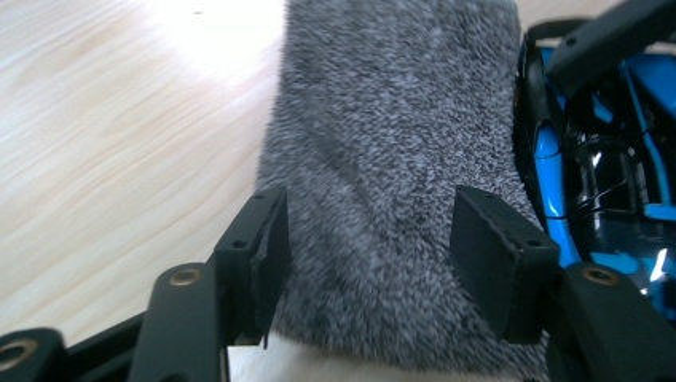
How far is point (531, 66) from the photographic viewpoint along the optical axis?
137 millimetres

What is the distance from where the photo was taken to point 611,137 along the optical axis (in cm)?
12.1

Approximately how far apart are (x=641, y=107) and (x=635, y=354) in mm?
116

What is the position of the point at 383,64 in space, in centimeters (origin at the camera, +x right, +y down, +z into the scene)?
(1.7, -4.9, 13.3)

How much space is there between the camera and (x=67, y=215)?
146 millimetres

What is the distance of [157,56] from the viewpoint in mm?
185

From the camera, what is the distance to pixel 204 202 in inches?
5.78

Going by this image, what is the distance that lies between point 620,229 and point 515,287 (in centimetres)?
7.2

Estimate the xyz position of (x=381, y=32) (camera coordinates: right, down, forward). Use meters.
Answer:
(0.017, -0.063, 0.138)

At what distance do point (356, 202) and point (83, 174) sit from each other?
130 mm

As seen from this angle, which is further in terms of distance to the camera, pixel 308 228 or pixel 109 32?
pixel 109 32

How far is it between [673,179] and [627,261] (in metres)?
0.033

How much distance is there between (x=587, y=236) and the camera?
0.365 ft

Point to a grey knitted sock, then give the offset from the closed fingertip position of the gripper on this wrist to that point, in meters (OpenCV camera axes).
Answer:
(399,159), offset (0.010, -0.018, -0.001)

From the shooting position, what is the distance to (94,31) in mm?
195

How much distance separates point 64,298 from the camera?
131mm

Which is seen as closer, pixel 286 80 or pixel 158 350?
pixel 158 350

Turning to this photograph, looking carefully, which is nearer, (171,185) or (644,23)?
(644,23)
